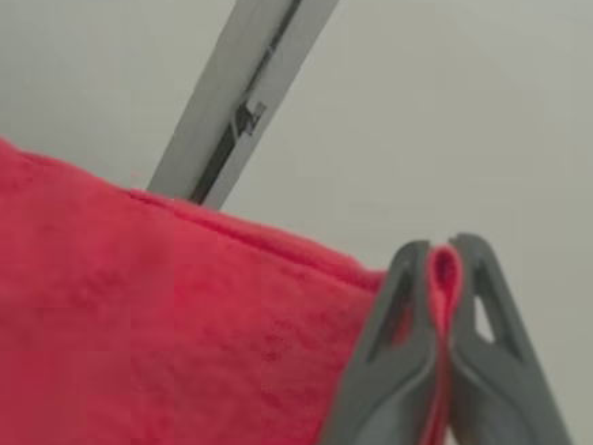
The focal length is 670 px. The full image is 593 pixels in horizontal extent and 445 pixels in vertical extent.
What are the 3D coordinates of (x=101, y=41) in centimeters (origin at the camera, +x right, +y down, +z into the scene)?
(-17.7, -16.9, 66.6)

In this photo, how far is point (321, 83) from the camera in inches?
22.08

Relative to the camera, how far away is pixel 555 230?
18.89 inches

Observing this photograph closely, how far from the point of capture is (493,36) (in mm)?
473

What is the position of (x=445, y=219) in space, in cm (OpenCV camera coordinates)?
(11.7, -0.2, 52.6)

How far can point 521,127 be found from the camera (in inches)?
18.77

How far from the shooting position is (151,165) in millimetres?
666

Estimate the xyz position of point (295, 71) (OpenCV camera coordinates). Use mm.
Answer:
(0, -126, 567)

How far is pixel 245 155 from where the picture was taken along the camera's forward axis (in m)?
0.620

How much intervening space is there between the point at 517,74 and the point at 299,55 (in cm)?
18.4

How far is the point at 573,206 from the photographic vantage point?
0.468m

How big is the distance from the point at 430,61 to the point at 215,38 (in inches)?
7.67

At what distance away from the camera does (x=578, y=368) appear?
0.494m

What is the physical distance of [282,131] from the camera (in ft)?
1.951
